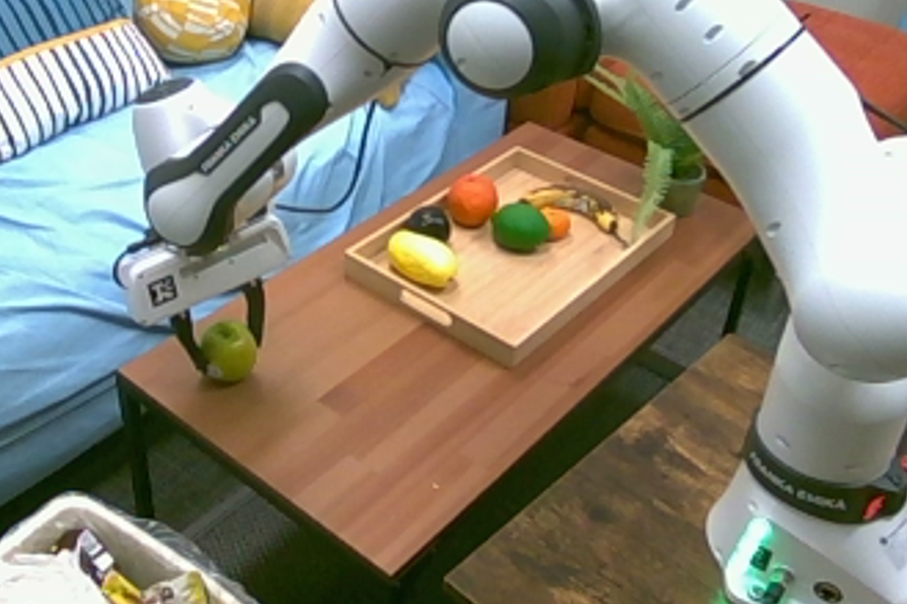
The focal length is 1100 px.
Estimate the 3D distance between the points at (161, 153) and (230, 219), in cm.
14.3
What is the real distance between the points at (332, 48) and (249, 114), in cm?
9.7
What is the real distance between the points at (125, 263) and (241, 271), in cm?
13.8
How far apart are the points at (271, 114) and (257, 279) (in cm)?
35.9
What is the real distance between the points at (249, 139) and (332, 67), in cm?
10.3
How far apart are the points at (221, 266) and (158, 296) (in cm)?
8.1
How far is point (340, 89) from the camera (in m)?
0.959
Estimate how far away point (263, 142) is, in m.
0.988
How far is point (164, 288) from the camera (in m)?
1.226
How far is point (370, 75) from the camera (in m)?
0.956
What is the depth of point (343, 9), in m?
0.936
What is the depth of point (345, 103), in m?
0.971
